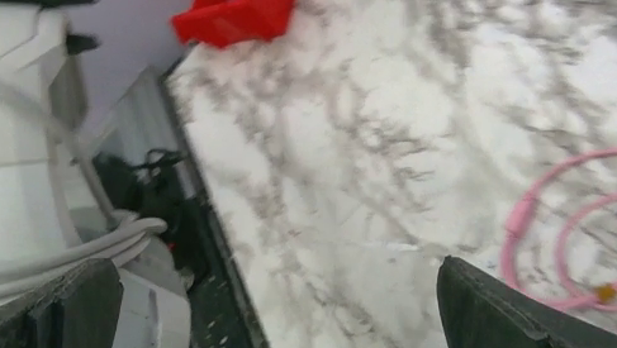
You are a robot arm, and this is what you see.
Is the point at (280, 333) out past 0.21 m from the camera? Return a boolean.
true
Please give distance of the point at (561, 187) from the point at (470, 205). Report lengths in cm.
6.8 cm
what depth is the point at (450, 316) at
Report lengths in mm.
136 mm
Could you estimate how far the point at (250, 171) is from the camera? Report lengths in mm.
612 mm
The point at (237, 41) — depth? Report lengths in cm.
70.3 cm
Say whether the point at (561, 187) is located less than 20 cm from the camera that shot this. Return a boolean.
false
